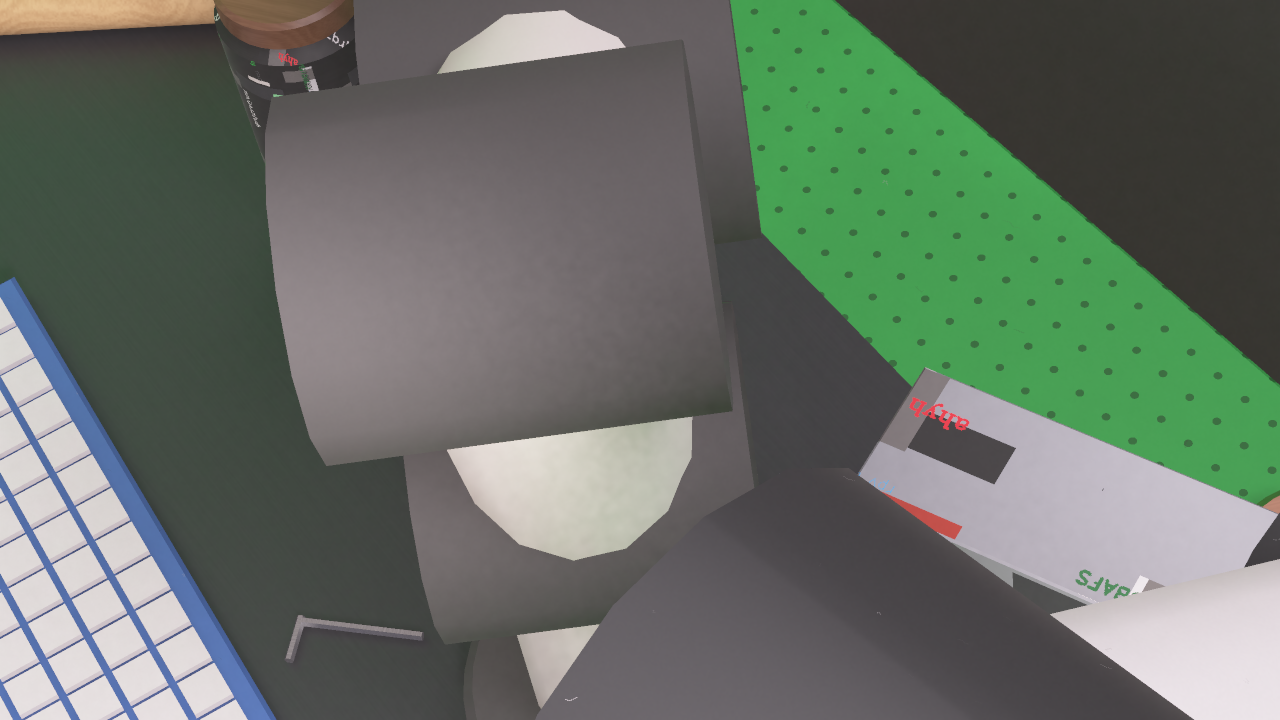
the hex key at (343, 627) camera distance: 1.191 m
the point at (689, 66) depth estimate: 0.879 m
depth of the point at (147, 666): 1.175 m
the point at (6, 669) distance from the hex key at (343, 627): 0.130 m
